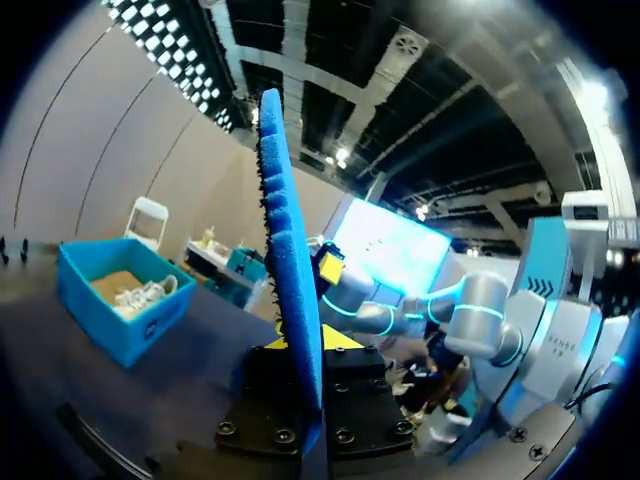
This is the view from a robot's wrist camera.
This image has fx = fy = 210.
From where the picture was taken, pixel x=406, y=351 is about 5.6 ft away.
The direct distance between pixel x=411, y=171 and pixel x=192, y=97 works out to 21.5 ft.
From pixel x=225, y=297 to pixel x=442, y=105 it is 15.9 ft.
As far as I can tell, pixel x=442, y=105 is 9.9 ft from the camera.
In the depth comparison of pixel x=225, y=297 and pixel x=192, y=97, the closer one is pixel x=225, y=297.
The camera is separated from pixel x=407, y=249 by 5.9 ft.
